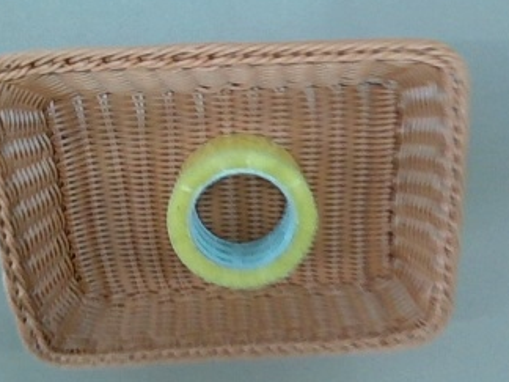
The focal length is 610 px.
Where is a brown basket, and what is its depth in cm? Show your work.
Pixel: (87, 132)
Edge pixels: (217, 45), (229, 356)
Size in pixels = √((229 − 217)² + (356 − 45)²) = 311 px
Actual size ≈ 24.0 cm
Distance from the camera = focal length × actual size ÷ size in pixels = 610 × 24.0 ÷ 311 = 47.1 cm
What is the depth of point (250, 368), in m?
0.57
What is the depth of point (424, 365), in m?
0.58
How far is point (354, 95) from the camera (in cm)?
47.5
